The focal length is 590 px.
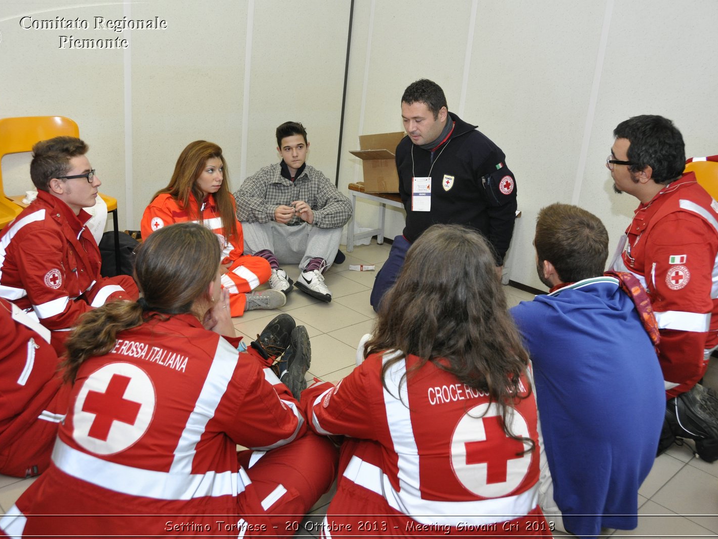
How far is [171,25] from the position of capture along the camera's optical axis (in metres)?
4.28

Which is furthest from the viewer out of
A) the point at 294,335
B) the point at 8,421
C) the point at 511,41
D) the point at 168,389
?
the point at 511,41

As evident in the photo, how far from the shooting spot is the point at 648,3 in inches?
147

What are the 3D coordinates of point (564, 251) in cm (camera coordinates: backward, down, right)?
(-200, -6, 70)

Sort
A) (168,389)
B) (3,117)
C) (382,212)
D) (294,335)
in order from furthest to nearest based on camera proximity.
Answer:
1. (382,212)
2. (3,117)
3. (294,335)
4. (168,389)

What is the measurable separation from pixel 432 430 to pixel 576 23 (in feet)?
11.7

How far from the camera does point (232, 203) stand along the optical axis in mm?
3930

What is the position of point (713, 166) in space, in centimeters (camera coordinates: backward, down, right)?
(-345, -61, 209)

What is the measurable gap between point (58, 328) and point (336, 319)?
168 cm

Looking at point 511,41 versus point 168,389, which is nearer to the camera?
point 168,389

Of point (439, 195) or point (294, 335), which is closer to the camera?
point (294, 335)

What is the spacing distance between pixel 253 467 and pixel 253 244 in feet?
8.67

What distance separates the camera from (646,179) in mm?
2663

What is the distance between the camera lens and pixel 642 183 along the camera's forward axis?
2.69 meters

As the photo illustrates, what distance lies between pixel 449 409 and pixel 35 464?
1.58 meters

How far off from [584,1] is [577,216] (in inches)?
104

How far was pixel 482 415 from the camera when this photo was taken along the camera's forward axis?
4.87ft

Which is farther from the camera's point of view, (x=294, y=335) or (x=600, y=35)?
(x=600, y=35)

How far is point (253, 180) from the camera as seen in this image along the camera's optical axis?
14.4ft

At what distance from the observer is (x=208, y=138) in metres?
4.75

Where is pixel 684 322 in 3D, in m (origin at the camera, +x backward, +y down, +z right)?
(-2.35, 0.21, 1.30)

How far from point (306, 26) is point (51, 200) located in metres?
3.09

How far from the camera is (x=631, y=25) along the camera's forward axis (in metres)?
3.80
